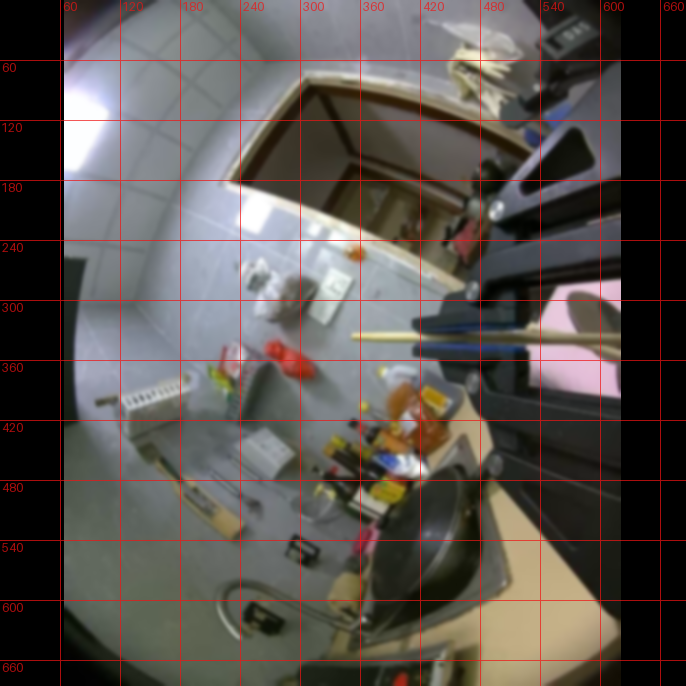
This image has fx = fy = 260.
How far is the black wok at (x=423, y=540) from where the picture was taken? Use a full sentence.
The depth at the black wok at (x=423, y=540) is 31.4 cm.
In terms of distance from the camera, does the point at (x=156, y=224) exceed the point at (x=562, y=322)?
yes
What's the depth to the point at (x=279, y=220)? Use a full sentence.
Along the camera's viewing axis, the point at (x=279, y=220) is 86.1 cm out.
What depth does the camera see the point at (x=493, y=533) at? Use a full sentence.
The distance from the camera to the point at (x=493, y=533) comes out to 23.2 cm.
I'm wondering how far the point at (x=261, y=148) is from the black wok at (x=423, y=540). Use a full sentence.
Going straight from the black wok at (x=423, y=540) to the point at (x=261, y=148) covers 145.3 cm.
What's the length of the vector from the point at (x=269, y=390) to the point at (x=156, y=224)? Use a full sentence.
The estimated distance from the point at (x=156, y=224) to the point at (x=269, y=390) is 109.4 cm.
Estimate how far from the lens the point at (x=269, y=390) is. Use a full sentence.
In this image, the depth of the point at (x=269, y=390) is roughly 91.5 cm.
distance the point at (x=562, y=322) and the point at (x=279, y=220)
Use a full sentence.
The segment joining the point at (x=562, y=322) and the point at (x=279, y=220) has a length of 90.7 cm.
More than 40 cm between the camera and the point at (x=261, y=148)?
yes
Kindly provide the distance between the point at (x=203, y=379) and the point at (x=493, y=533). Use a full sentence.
As the crow flies, the point at (x=203, y=379) to the point at (x=493, y=533) is 108.9 cm.
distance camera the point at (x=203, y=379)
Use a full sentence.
The point at (x=203, y=379) lies at roughly 96.2 cm from the camera.
